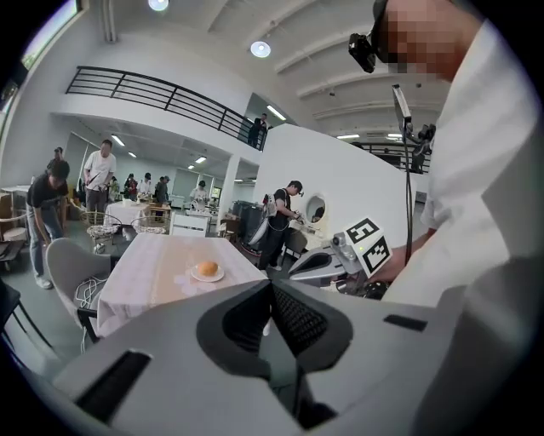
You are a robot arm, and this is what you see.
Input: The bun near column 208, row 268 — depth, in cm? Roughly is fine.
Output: 50 centimetres.
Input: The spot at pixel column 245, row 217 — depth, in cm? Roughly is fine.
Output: 304 centimetres.
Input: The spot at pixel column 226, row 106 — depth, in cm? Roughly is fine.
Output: 277 centimetres.
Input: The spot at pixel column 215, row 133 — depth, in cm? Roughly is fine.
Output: 284 centimetres.
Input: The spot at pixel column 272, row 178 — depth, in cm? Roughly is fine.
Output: 354 centimetres.
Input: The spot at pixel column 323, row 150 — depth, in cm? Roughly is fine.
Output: 259 centimetres.
